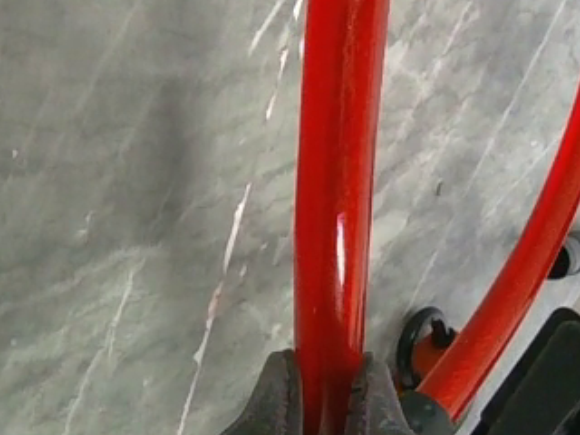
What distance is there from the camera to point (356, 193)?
4.60 inches

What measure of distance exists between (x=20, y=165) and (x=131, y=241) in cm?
3.5

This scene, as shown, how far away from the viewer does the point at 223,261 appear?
8.07 inches

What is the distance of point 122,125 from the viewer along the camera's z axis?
16.3 centimetres

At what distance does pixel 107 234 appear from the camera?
0.169 metres

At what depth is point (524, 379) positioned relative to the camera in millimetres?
242

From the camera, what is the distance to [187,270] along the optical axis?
0.635 feet

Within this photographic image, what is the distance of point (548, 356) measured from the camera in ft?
0.796

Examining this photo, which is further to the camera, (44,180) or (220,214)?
(220,214)

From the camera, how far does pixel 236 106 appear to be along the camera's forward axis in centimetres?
18.8

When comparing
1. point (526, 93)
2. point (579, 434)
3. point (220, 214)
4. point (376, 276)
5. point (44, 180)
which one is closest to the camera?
point (44, 180)

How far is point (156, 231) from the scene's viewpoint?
0.592 feet

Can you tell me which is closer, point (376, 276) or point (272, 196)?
point (272, 196)

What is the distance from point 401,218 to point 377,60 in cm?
17.1

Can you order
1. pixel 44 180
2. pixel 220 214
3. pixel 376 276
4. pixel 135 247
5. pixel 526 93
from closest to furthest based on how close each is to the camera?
1. pixel 44 180
2. pixel 135 247
3. pixel 220 214
4. pixel 376 276
5. pixel 526 93

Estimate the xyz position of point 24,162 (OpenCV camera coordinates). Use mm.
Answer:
(-47, -10, 147)

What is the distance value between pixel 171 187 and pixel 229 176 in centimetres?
1.9

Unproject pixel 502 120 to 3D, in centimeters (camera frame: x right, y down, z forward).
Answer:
(9.1, -4.1, 32.9)

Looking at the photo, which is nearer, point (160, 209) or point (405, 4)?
point (160, 209)

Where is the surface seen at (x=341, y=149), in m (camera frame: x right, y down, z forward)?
(0.008, -0.010, 0.114)

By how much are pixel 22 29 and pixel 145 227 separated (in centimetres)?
5.3

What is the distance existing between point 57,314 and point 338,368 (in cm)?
6.9

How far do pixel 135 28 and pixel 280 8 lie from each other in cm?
4.4
